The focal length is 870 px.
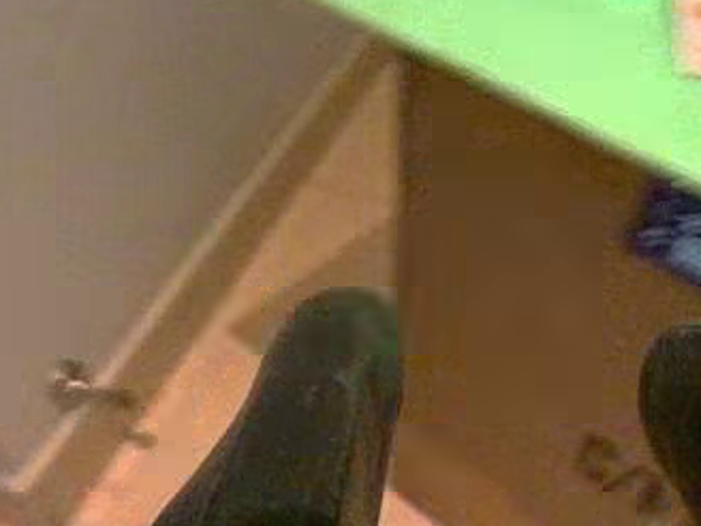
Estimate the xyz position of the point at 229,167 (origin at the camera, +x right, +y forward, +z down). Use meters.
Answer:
(-0.122, 0.925, -0.097)

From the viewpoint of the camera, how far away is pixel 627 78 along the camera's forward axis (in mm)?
339

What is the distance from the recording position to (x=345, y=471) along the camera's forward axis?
0.214 feet

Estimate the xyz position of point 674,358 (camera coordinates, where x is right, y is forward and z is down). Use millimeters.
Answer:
(35, 90, 10)

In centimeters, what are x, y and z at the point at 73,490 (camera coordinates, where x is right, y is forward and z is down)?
(-26.3, 86.1, 21.9)

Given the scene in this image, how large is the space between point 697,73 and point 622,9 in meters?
0.057

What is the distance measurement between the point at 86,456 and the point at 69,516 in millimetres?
63

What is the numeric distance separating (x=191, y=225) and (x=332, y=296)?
2.697 ft

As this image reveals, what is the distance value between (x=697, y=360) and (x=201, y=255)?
0.855m

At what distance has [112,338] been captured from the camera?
2.771 feet

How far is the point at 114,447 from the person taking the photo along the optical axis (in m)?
0.889

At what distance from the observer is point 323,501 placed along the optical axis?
0.204ft

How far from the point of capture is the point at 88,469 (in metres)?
0.867

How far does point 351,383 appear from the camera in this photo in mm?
75

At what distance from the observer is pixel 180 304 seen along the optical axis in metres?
0.918

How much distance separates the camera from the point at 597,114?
32.0 centimetres
